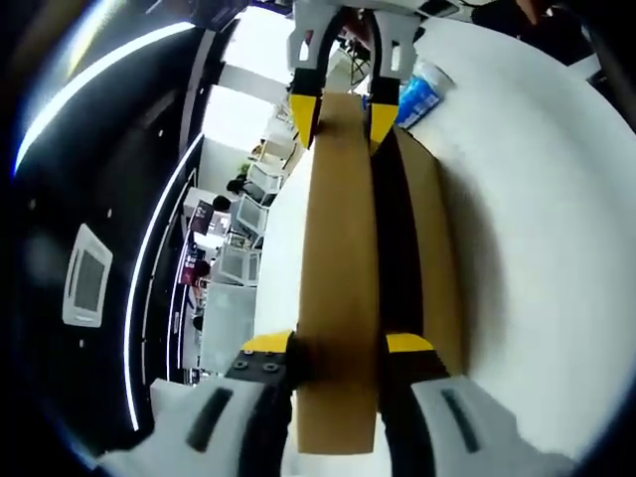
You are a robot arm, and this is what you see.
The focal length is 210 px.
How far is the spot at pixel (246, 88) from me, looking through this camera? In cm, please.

342.4 cm

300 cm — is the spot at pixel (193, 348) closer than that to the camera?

no

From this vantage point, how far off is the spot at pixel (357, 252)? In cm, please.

11.8 cm

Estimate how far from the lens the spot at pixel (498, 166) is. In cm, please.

17.1 cm

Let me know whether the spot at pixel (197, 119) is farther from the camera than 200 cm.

yes

